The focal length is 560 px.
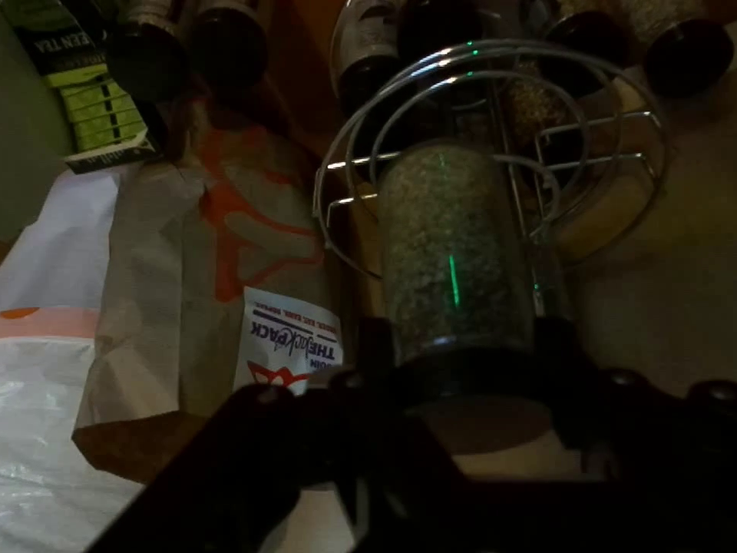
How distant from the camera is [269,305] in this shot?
1.095 ft

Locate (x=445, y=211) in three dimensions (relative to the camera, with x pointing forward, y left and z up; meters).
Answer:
(0.160, -0.022, 0.018)

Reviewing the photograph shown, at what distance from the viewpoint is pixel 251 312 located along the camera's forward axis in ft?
1.06

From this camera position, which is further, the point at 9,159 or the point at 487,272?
the point at 9,159

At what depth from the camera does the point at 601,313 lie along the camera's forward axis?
0.34 metres

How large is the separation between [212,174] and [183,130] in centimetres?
5.8

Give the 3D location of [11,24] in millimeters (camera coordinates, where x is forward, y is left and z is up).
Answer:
(347, 222, 157)

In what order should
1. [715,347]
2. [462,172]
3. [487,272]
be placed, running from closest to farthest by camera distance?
[487,272] → [462,172] → [715,347]

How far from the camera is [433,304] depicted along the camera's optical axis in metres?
0.14

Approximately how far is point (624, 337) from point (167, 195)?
29.6cm

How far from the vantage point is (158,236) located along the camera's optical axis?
1.104 feet

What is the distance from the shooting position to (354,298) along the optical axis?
16.31 inches

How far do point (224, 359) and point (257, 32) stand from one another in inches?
7.25

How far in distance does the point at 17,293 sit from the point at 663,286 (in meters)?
0.45

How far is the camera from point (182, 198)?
1.196 feet

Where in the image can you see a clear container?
(449, 239)

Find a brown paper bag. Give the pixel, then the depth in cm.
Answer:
(146, 306), 30.1 cm

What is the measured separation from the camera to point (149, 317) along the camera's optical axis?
11.69 inches
